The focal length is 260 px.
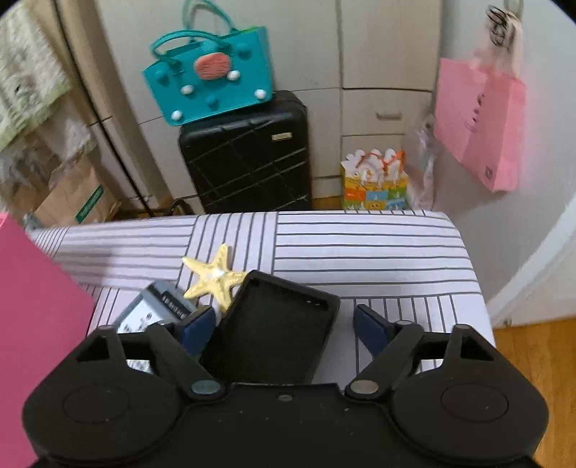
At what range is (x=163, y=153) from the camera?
35.37 inches

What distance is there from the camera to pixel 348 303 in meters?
0.169

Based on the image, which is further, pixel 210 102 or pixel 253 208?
pixel 253 208

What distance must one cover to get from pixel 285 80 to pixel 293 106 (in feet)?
0.588

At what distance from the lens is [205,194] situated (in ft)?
2.549

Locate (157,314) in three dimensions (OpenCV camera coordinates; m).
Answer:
(-0.086, 0.045, 0.163)

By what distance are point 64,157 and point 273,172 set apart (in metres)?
0.914

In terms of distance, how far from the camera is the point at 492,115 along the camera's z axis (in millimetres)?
403

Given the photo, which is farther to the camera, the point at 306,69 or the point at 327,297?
the point at 306,69

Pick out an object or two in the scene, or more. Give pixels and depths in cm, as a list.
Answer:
- yellow starfish (216, 277): 17.7 cm
- black cover (273, 327): 13.8 cm
- striped sheet (360, 252): 19.2 cm

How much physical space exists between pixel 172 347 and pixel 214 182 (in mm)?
729

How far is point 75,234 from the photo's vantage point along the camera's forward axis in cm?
23.6

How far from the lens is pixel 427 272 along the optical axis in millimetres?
176

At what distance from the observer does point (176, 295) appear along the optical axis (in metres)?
0.169

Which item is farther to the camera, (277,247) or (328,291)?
(277,247)

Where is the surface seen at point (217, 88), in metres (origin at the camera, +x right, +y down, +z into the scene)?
(-0.170, -0.407, 0.579)

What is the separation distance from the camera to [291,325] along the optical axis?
0.138 metres

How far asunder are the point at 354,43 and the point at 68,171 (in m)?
1.121
